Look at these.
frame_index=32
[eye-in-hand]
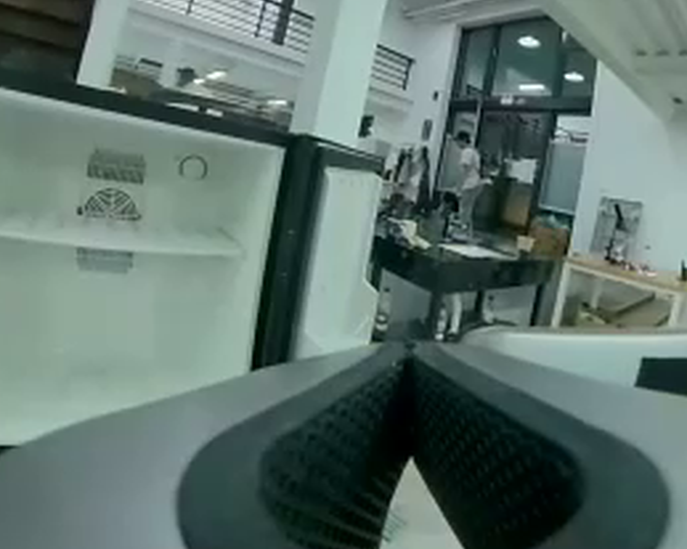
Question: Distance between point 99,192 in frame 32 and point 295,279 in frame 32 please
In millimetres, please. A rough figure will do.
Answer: 340 mm

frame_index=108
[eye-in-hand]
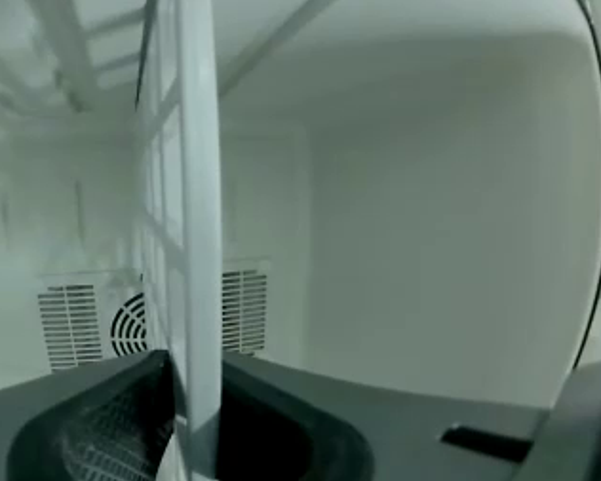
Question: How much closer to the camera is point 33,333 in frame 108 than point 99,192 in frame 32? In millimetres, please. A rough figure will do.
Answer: 428 mm

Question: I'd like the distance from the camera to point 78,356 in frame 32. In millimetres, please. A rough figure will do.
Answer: 634 mm

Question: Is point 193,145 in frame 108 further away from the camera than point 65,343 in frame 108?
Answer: no

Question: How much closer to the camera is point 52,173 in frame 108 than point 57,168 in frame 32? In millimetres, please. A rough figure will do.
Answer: 393 mm

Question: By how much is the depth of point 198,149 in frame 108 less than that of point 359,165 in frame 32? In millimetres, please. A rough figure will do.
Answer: 621 mm

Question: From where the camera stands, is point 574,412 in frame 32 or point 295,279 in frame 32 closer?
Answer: point 574,412 in frame 32

